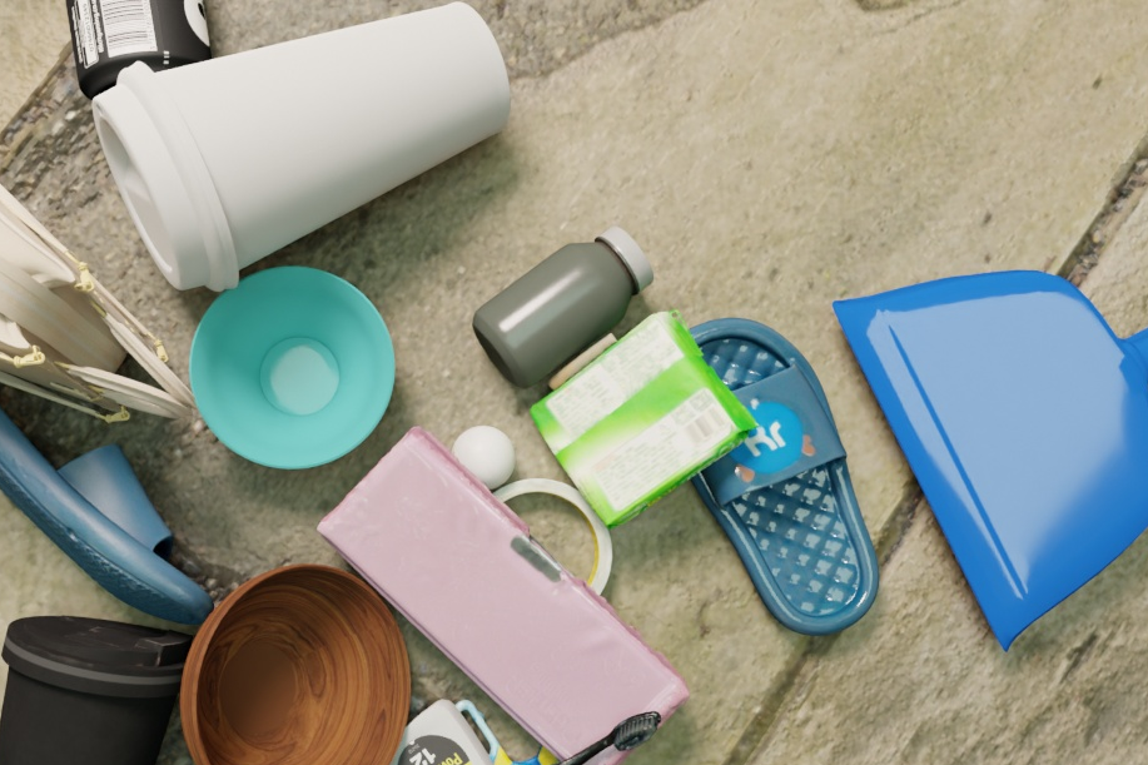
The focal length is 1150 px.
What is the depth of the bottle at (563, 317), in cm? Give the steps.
Opposite edges: (491, 361), (639, 248)
True span: about 11.6 cm
Span in the image = sqrt((639 - 491)^2 + (361 - 248)^2) = 186 px
Distance = focal length * true span / span in the image = 1150 * 11.6 / 186 = 71.7 cm
